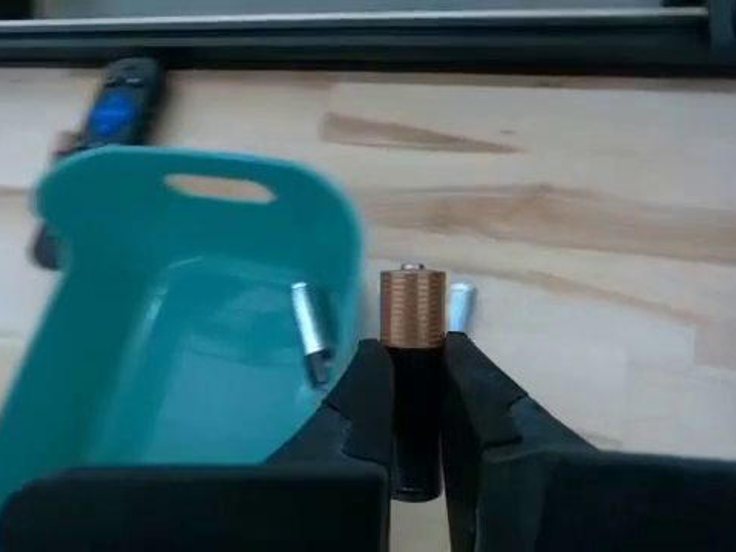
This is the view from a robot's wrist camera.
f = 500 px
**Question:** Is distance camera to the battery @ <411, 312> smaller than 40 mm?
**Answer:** No

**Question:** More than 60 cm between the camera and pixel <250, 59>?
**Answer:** No

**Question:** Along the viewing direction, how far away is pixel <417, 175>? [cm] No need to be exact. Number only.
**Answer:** 25

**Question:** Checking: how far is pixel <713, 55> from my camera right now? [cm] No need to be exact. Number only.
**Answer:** 22

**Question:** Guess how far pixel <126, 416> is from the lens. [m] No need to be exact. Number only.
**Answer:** 0.23

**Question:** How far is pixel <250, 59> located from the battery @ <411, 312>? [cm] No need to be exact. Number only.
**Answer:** 25

